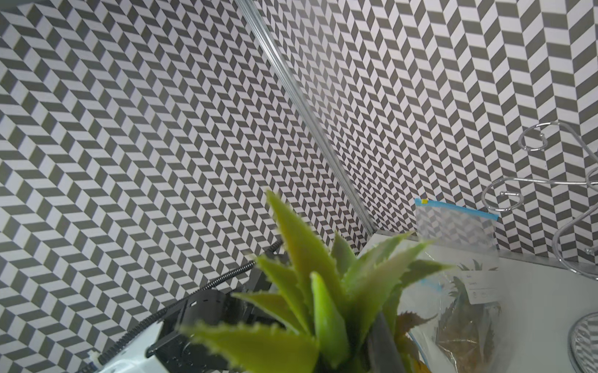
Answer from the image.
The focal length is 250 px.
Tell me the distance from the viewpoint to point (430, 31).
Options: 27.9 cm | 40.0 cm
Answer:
40.0 cm
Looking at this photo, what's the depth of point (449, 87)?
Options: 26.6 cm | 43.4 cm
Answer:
43.4 cm
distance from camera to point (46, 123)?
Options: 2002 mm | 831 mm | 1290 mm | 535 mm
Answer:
535 mm
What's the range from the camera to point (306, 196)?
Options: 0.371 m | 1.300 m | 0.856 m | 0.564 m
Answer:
0.856 m
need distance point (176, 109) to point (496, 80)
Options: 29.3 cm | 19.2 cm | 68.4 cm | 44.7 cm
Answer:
68.4 cm
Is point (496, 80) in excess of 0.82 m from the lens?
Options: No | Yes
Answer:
No
